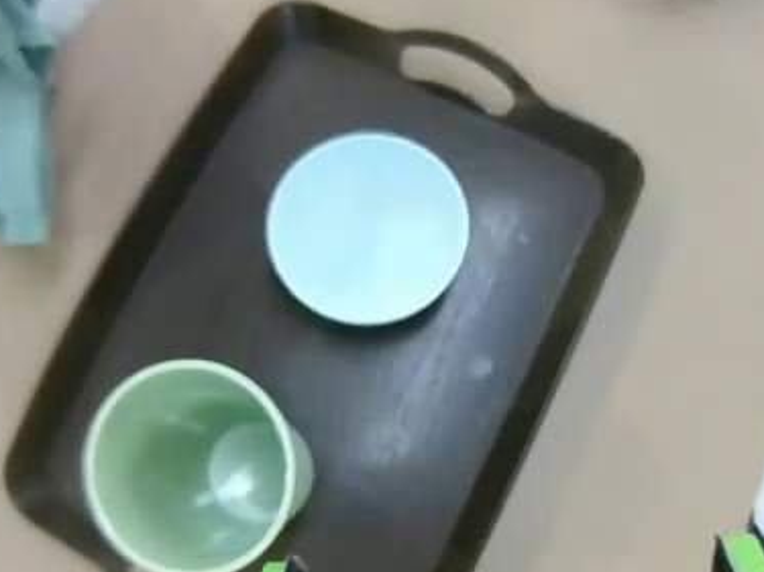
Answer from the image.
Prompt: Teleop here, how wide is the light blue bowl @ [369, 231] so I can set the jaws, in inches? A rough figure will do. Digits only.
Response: 5

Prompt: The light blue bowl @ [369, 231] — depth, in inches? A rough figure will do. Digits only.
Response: 16

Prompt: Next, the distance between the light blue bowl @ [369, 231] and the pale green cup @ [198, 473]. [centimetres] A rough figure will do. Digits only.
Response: 17

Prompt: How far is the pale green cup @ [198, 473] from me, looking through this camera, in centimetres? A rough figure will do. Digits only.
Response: 41

